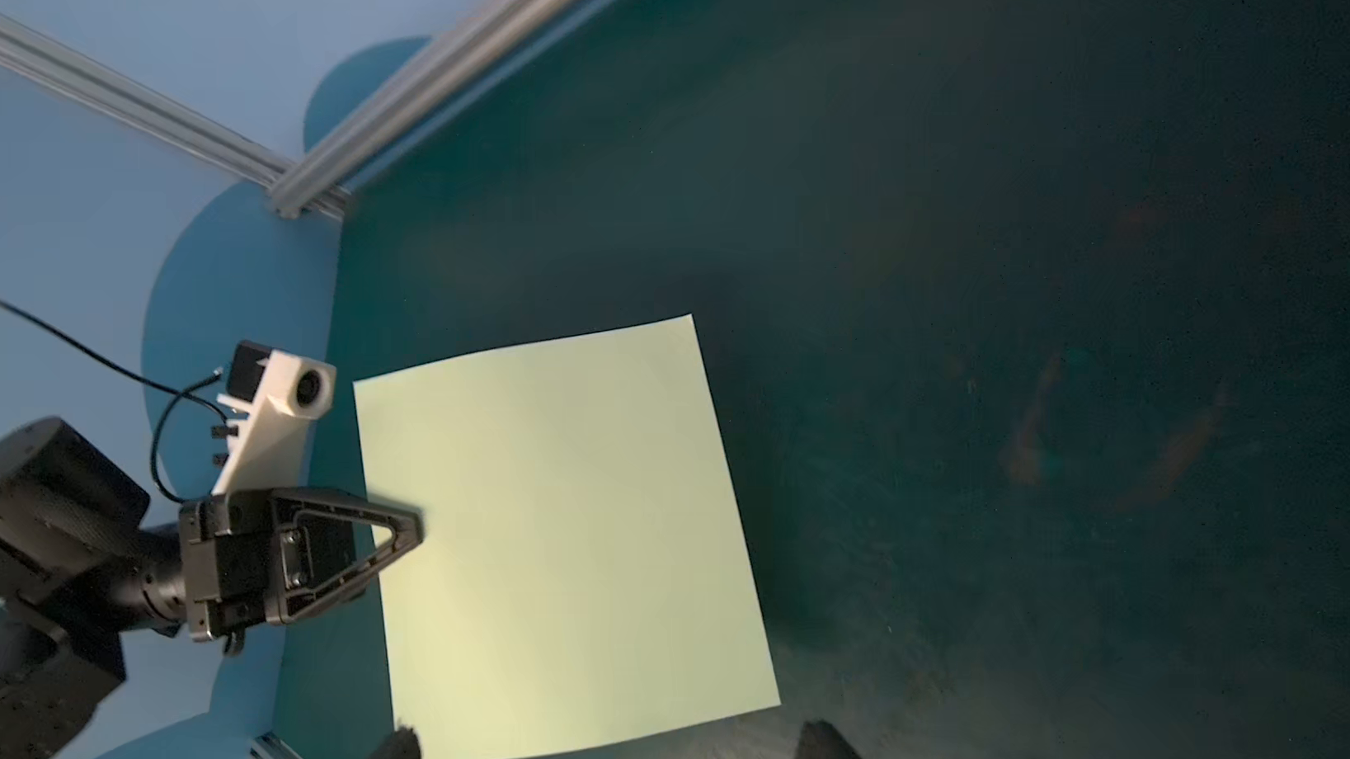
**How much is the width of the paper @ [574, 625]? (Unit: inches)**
7.3 inches

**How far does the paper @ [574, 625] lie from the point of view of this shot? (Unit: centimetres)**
27.3 centimetres

